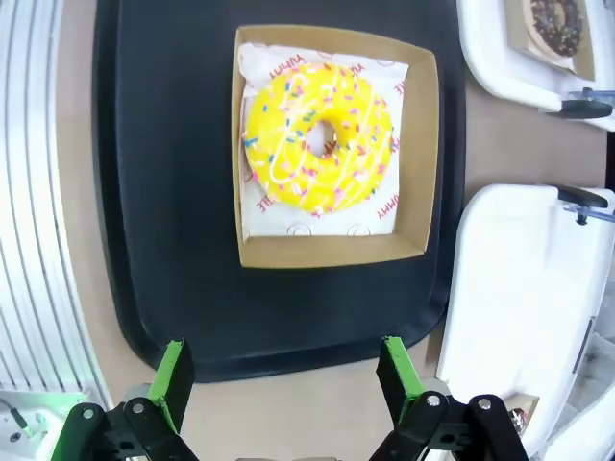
1. Point (546,101) is how far from the camera? Use a full sentence.
The depth of point (546,101) is 0.249 m.
2. distance camera the black tray at pixel (164,212)
Use a full sentence. If it isn't there, say "missing".
The camera sees the black tray at pixel (164,212) at a depth of 0.220 m.
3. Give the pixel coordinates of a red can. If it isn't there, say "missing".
missing
